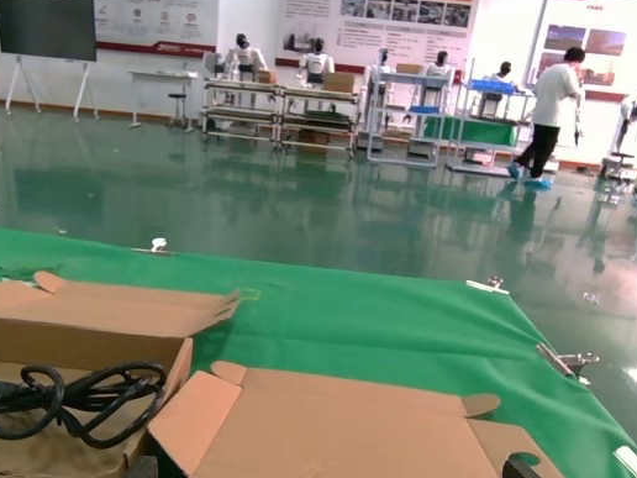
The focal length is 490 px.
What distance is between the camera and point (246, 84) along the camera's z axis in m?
6.017

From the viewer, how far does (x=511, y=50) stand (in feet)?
20.280

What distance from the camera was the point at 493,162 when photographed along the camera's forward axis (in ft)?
20.344

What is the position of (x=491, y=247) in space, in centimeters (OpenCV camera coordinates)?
(132.1, 6.9, 373.6)

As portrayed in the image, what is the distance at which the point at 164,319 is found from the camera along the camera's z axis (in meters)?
0.583

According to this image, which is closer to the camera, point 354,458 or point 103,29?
point 354,458

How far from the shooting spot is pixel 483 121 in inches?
225.63

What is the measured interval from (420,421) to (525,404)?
14.9 cm

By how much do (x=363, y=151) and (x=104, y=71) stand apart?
3590 mm

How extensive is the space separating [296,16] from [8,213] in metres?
4.580

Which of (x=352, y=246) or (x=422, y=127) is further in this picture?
(x=422, y=127)

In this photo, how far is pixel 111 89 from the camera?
642.5cm

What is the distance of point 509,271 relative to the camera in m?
3.317

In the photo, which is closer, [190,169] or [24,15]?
[190,169]

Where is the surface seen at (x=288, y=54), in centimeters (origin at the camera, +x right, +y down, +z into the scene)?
(-40.7, -243.8, 653.1)

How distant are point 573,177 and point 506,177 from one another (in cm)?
98.6

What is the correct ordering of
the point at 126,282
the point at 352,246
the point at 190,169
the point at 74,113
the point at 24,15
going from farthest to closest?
1. the point at 74,113
2. the point at 24,15
3. the point at 190,169
4. the point at 352,246
5. the point at 126,282

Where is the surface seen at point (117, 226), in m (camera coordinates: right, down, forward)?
(-1.365, -0.083, 3.245)

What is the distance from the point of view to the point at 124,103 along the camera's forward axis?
254.90 inches

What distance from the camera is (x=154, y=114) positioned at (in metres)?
6.532

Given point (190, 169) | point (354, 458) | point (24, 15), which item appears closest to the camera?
point (354, 458)

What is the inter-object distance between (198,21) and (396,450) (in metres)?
6.774

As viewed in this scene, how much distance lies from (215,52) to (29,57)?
2.513 m
